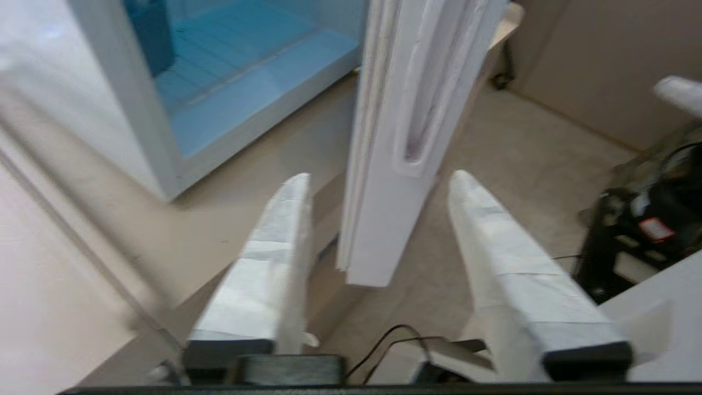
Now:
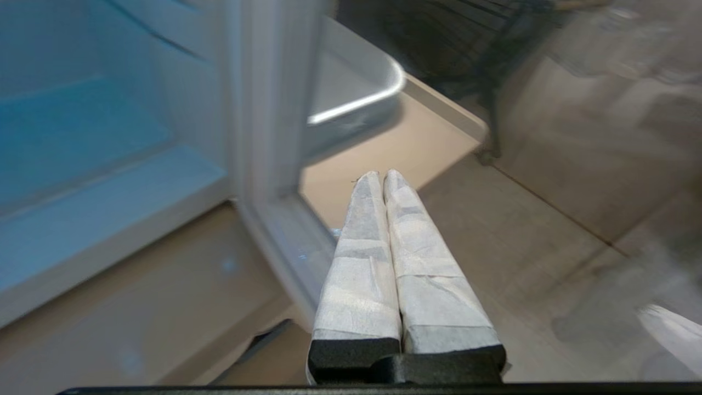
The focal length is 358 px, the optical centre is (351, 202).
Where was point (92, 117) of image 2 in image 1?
[254, 22]
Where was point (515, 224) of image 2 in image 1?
[534, 137]
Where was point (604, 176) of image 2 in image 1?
[615, 76]
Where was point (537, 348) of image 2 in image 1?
[567, 237]
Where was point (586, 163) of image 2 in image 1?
[597, 67]
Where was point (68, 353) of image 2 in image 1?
[298, 153]
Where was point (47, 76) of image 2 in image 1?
out of view
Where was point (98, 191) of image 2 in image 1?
[284, 62]
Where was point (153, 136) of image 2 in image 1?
[298, 29]
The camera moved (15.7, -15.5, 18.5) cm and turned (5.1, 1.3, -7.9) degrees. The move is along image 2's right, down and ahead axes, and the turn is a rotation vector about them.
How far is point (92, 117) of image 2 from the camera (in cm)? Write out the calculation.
In image 1: (254, 22)
Lens distortion: small
Without the rotation = (254, 22) rotated by (-5.1, -1.3, 7.9) degrees = (272, 48)
Parallax in x = 272 - 92 = 180 px
Pixels from centre = 272 - 351 = -79 px
Depth = (focal length · move right - pixels from centre · move ahead) / parallax = (358 · 15.7 - (-79) · 18.5) / 180 = (5620.6 - (-1461.5)) / 180 = 7082.1 / 180 = 39.3 cm
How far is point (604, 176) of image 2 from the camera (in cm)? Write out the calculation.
In image 1: (615, 76)
Lens distortion: small
Without the rotation = (615, 76) rotated by (-5.1, -1.3, 7.9) degrees = (609, 148)
Parallax in y = 148 - 176 = -28 px
Pixels from centre = 148 - 202 = -54 px
Depth = (focal length · move down - pixels from centre · move ahead) / parallax = (358 · (-15.5) - (-54) · 18.5) / (-28) = (-5549 - (-999)) / (-28) = -4550 / (-28) = 162.5 cm
